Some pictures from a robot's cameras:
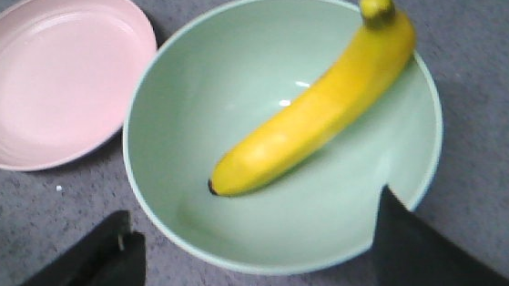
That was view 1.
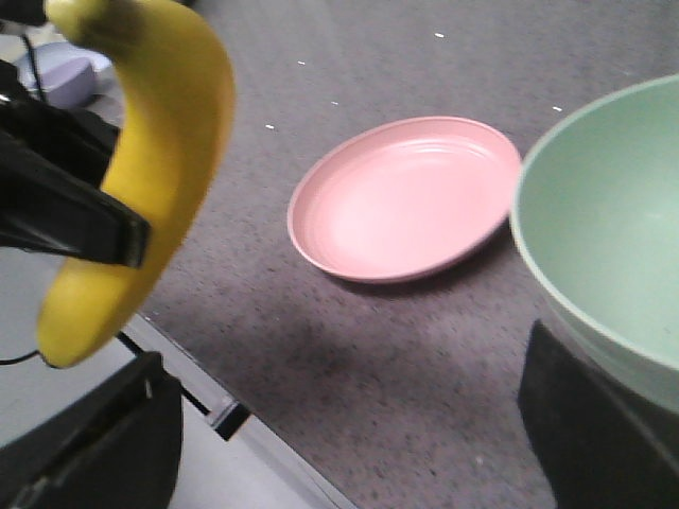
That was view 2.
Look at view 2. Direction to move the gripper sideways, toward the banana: left.
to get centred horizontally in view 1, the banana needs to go left.
